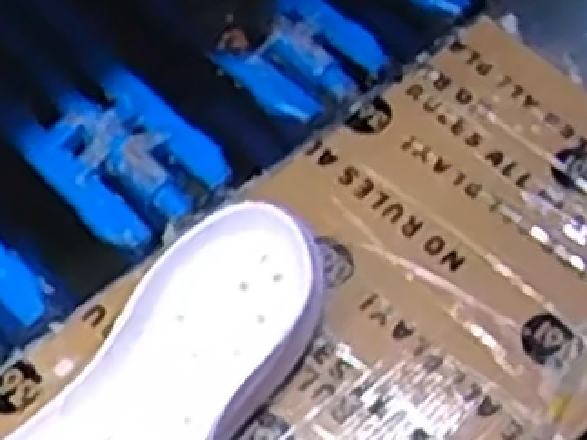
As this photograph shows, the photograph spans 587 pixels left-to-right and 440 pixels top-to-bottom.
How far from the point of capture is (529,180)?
73.0cm

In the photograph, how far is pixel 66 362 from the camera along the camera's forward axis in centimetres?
66.3

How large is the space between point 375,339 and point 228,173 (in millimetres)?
178

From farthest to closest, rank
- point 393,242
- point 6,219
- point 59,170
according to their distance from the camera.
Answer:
point 6,219 > point 59,170 > point 393,242

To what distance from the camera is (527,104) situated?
75.7 cm

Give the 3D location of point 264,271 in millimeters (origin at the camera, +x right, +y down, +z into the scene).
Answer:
(-16, 28, 662)

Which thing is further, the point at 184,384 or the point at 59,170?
the point at 59,170

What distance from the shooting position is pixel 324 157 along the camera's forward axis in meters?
0.73

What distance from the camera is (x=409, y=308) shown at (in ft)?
2.24

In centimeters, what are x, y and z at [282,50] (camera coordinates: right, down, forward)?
(-0.8, -11.8, 83.5)

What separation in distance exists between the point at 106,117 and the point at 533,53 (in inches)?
11.18

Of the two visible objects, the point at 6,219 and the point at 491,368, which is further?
the point at 6,219

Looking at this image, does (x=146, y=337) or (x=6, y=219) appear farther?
(x=6, y=219)

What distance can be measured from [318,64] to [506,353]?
0.858ft

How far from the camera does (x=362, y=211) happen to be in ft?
2.35

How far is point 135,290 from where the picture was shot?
0.66 m

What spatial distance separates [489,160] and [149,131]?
8.87 inches

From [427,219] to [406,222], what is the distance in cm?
1.3

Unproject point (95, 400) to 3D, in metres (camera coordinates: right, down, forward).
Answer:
(-0.100, 0.092, 0.625)

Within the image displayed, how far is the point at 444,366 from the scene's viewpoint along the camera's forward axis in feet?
2.17

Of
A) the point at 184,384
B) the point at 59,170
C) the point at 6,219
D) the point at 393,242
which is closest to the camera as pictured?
the point at 184,384

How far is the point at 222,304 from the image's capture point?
64.9 centimetres

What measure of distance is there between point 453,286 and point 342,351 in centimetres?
7.7
